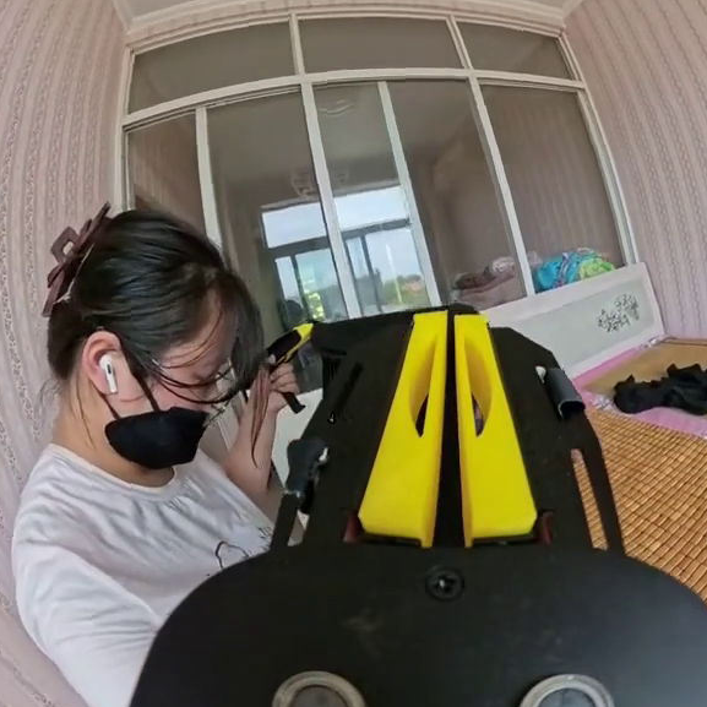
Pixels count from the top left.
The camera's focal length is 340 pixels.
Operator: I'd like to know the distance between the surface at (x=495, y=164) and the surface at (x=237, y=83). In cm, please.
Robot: 156 centimeters
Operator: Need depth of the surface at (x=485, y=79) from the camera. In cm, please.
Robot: 155 centimeters
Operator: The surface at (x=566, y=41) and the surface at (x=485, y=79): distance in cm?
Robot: 96 centimeters
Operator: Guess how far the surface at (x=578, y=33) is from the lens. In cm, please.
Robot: 136 centimeters
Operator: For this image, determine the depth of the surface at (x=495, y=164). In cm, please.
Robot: 162 centimeters
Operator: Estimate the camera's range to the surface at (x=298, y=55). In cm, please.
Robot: 149 centimeters
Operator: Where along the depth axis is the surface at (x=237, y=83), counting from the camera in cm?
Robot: 152 centimeters
